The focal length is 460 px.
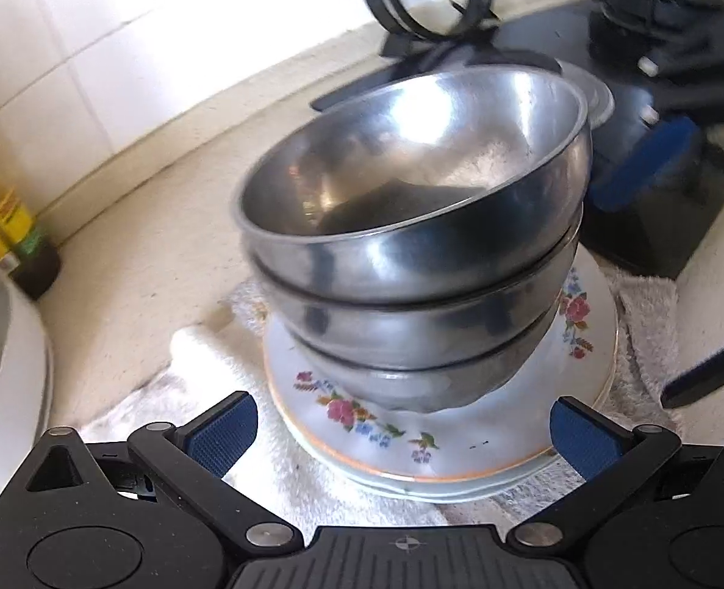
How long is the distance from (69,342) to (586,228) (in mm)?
391

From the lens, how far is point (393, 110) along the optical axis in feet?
0.54

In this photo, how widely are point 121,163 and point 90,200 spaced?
0.05 meters

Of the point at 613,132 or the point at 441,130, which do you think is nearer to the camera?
the point at 441,130

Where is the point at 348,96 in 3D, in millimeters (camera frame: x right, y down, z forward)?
(-18, -214, 463)

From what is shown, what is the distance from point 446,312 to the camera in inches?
4.33

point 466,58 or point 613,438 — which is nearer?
point 613,438

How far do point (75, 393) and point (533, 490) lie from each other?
297 millimetres

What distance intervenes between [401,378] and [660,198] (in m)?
0.26

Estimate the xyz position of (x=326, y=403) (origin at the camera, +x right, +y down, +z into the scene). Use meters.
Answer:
(-0.015, 0.046, 0.190)

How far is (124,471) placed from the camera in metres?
0.08

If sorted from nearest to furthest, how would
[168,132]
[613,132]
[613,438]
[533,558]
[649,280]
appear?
[533,558] → [613,438] → [649,280] → [613,132] → [168,132]

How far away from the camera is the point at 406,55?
51.3 cm

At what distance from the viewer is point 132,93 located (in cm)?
40.3

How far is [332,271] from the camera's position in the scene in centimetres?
10.6

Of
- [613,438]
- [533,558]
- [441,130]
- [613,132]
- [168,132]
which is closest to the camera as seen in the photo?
[533,558]

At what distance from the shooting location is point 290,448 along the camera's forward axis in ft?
0.68

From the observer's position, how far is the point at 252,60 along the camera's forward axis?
0.47 metres

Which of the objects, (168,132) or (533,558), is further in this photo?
(168,132)

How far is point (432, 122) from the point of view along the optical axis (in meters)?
0.16

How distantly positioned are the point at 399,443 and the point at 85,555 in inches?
5.38

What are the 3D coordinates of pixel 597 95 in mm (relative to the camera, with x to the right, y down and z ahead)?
(223, -194, 368)

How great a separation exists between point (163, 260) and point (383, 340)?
11.27 inches
